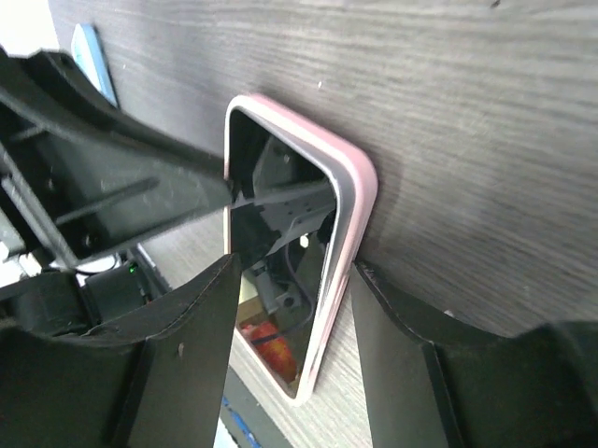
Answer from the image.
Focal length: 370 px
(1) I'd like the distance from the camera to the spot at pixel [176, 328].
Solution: 7.8 cm
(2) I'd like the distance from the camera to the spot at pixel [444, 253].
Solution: 11.7 cm
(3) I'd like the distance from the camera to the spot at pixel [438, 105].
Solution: 10.4 cm
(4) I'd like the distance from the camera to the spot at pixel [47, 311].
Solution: 36.3 cm
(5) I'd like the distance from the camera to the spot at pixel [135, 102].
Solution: 30.7 cm
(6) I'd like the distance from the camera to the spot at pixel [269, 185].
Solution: 16.3 cm
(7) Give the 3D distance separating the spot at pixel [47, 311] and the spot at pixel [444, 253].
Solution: 39.5 cm
